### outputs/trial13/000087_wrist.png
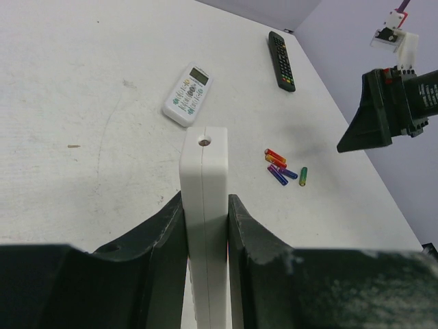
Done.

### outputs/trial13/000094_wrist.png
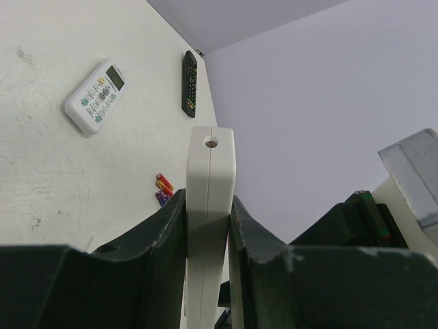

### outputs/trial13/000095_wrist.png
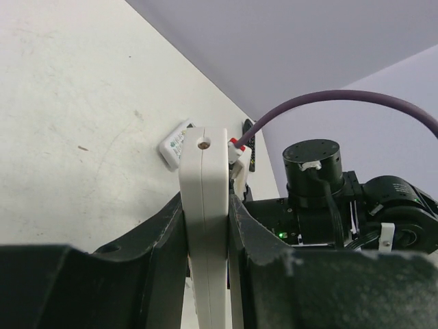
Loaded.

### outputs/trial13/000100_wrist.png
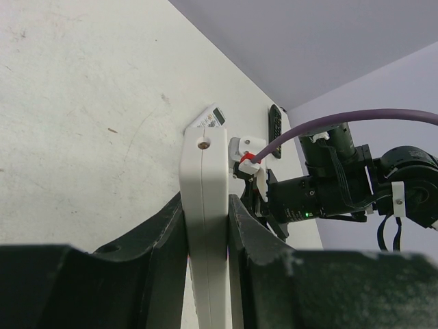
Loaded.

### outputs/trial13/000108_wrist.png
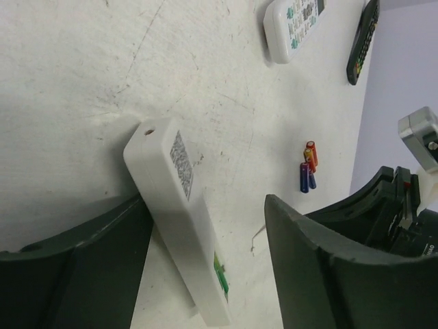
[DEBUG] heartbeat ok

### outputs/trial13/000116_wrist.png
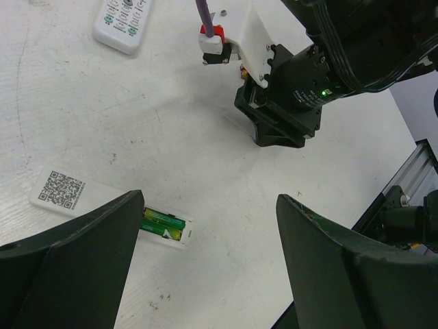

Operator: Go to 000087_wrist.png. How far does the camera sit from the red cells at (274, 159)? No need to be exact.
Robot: about 47 centimeters
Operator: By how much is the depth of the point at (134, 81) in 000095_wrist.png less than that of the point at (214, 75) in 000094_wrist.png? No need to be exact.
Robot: 47 centimeters
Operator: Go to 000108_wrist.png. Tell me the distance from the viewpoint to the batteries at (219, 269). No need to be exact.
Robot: about 18 centimeters
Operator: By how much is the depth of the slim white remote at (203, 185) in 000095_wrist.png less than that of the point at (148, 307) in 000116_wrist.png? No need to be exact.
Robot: 15 centimeters
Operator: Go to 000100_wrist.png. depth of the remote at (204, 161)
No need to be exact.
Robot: about 11 centimeters
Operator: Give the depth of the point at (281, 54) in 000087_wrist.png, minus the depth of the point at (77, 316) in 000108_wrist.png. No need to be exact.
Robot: 59 centimeters
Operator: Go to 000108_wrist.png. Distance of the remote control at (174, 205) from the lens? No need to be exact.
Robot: about 13 centimeters
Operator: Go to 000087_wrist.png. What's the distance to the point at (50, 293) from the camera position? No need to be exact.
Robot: about 3 centimeters
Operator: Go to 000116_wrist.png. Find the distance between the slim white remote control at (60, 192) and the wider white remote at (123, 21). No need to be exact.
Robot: about 19 centimeters
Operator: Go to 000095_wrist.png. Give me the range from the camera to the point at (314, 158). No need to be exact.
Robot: about 26 centimeters
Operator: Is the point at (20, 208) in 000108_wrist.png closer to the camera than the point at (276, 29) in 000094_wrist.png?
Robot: yes
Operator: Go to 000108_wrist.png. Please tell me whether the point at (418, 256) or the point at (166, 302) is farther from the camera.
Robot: the point at (418, 256)
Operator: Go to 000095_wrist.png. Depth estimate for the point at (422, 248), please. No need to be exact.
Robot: about 25 centimeters
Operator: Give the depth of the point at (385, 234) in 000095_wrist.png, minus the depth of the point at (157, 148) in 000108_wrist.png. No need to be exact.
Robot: 13 centimeters
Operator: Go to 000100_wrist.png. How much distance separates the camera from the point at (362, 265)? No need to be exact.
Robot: about 3 centimeters
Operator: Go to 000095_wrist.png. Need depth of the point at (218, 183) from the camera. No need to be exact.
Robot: about 11 centimeters
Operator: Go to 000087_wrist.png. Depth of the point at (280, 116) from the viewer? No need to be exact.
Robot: about 57 centimeters
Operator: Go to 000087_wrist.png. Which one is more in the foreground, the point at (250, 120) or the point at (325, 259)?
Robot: the point at (325, 259)
